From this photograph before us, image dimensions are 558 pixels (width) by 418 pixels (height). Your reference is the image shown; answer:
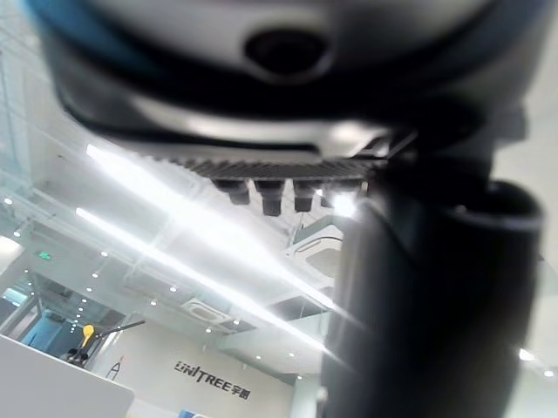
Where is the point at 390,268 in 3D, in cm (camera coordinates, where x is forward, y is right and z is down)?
(5.9, 2.2, 1.0)

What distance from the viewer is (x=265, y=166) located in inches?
2.36

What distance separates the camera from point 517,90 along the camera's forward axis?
2.78 inches

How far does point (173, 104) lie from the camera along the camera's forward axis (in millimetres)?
48

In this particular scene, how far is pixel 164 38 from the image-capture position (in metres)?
0.044

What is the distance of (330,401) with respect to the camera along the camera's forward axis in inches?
2.32

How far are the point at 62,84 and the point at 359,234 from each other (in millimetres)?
67

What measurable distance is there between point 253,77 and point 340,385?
2.59 inches

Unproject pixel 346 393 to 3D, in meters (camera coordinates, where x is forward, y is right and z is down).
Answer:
(0.056, 0.012, 0.036)

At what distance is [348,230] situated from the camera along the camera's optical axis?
70 mm

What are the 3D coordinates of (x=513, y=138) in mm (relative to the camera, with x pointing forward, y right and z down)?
(93, 80, -32)

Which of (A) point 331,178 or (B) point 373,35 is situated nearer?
(B) point 373,35

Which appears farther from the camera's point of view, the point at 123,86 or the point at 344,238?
the point at 344,238

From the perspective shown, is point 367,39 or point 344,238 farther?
point 344,238

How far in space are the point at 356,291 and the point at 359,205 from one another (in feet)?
0.070

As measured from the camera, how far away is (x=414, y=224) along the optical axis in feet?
0.193

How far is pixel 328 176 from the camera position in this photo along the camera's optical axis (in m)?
0.065

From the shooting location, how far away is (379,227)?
2.44 inches

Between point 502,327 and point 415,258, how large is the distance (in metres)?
0.023

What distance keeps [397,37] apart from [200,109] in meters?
0.038
